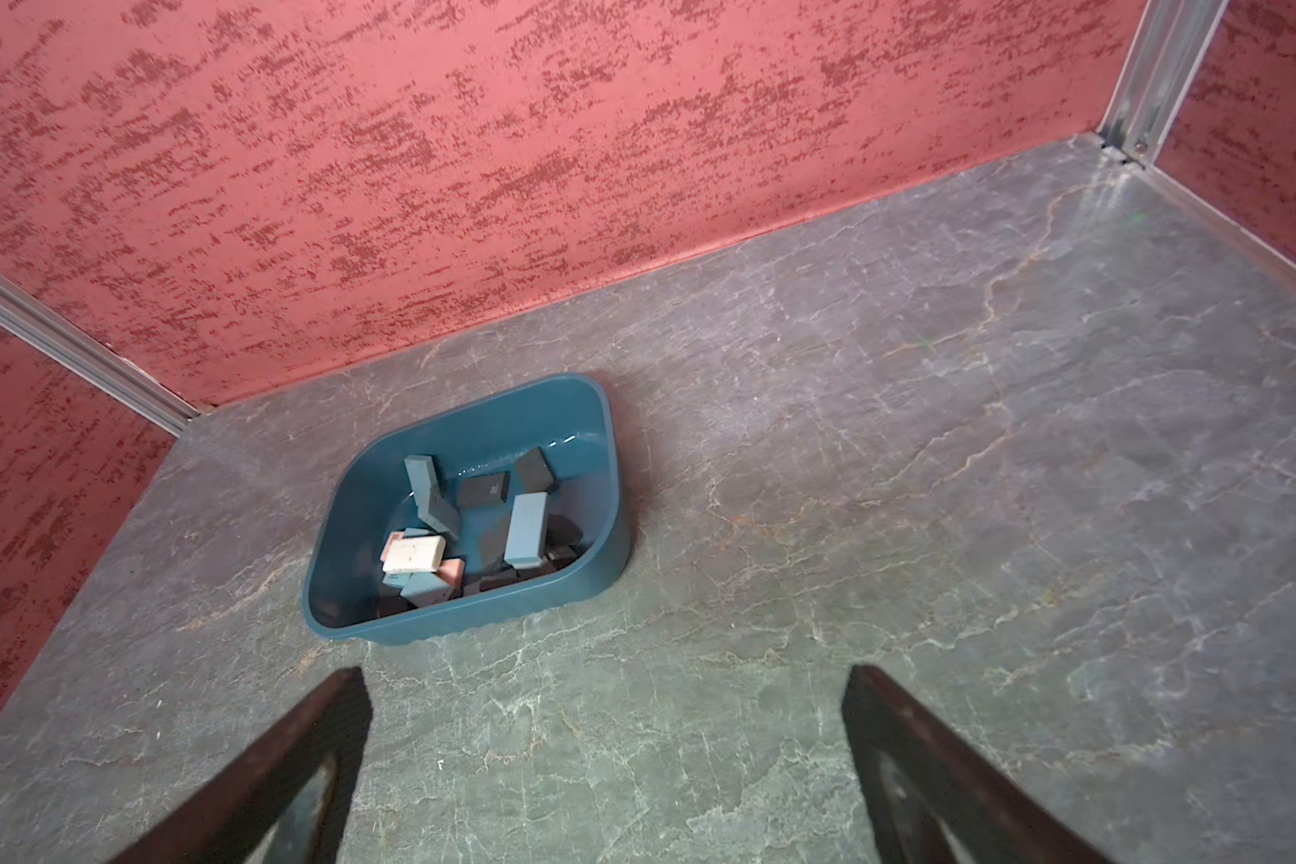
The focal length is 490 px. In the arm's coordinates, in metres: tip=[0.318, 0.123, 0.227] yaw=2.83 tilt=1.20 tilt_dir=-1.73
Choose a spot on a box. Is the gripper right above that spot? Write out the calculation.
Box: pixel (482, 607)
Going straight down, the gripper lands at: (758, 807)
Offset right in the image ≈ -0.142 m
Offset up in the image ≈ 0.093 m
Image right, in the arm's axes = (cos(yaw), sin(yaw)) = (cos(2.83), sin(2.83)) = (-0.952, 0.307)
Image up, in the arm's axes = (-sin(yaw), cos(yaw)) = (-0.307, -0.952)
Move = offset right × image right + offset up × image up = -0.142 × (-0.952, 0.307) + 0.093 × (-0.307, -0.952) = (0.107, -0.132) m
Target = tip + move = (0.318, 0.123) + (0.107, -0.132) = (0.425, -0.009) m
Length of the move = √(0.107² + (-0.132)²) = 0.170 m
Lined up (within 0.02 m)? 0.170 ≥ 0.02, so no
